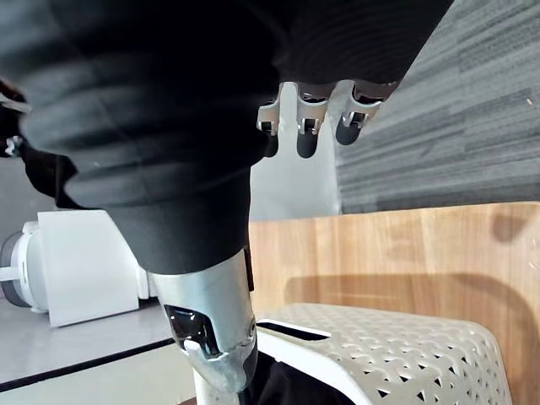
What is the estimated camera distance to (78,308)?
0.469 m

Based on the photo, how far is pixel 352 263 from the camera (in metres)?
0.283

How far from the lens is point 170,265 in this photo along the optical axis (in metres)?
0.050

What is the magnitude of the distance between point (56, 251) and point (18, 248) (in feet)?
0.189

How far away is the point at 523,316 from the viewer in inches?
6.56

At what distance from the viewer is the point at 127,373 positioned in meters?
0.347

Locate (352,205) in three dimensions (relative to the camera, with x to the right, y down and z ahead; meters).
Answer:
(0.290, -0.020, 0.828)

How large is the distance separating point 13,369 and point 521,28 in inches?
38.60

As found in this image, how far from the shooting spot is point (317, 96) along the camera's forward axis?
138 mm

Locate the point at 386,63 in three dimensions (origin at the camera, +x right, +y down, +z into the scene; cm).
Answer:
(4.1, -4.9, 8.4)

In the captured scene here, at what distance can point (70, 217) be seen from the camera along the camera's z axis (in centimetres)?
48.0

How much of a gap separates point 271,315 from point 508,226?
0.197m

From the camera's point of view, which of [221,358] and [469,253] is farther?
[469,253]

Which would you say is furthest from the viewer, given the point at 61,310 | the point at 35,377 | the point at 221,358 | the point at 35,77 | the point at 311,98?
the point at 61,310

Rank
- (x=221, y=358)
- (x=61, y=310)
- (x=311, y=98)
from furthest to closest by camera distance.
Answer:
(x=61, y=310), (x=311, y=98), (x=221, y=358)

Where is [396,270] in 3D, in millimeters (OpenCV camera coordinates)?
(126, 56, 241)

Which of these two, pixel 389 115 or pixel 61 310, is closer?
pixel 61 310

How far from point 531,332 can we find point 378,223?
12.9 centimetres

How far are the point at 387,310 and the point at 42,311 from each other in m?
0.572

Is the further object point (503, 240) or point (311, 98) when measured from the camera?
point (503, 240)

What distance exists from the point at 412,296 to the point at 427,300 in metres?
0.013

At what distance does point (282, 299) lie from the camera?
390mm

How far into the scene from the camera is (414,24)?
6.6cm
